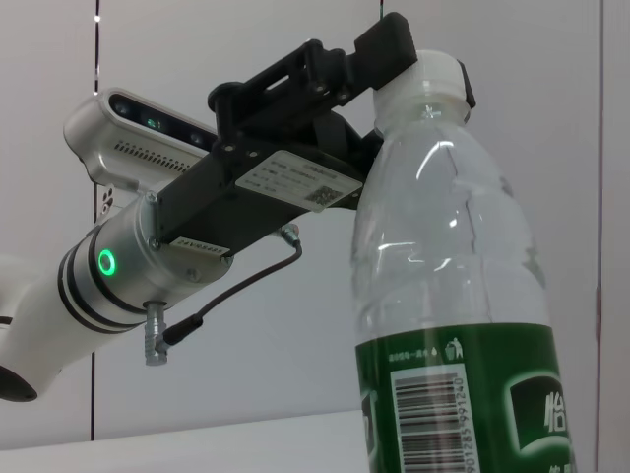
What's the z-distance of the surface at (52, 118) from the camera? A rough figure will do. Somewhere near 73 cm.
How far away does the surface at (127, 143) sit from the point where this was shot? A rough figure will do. Approximately 24 cm.
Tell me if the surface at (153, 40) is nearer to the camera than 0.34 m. nope
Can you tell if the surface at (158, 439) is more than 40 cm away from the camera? yep
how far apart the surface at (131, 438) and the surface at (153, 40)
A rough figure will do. 51 cm or so.
